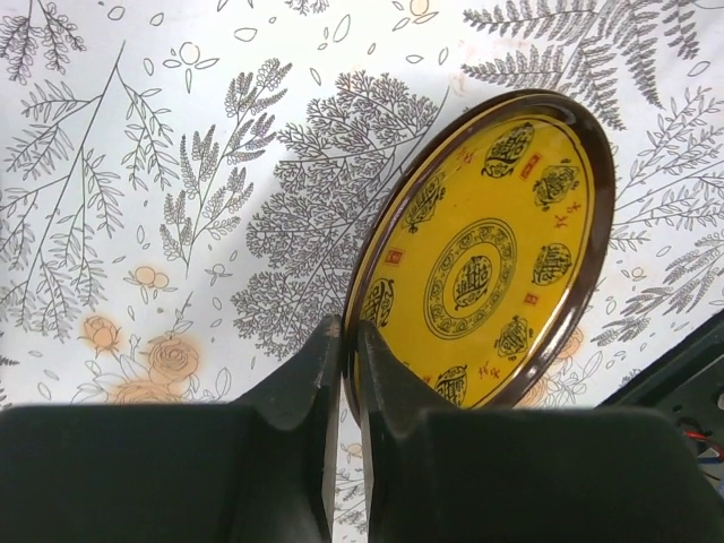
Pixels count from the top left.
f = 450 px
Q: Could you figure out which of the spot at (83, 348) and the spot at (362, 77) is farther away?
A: the spot at (83, 348)
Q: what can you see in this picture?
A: a yellow plate or tray with a dark brown rim, a cloth printed with plants and flowers, the dark gripper fingers, and part of a black object with some wires at the right edge.
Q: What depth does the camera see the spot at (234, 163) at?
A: 200 mm
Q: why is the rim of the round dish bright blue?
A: it's not blue, the rim is dark brown.
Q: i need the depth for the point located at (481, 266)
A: 190 mm
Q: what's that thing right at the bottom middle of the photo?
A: it's the robot's dark gripper, with its two fingers pointing up into the picture.
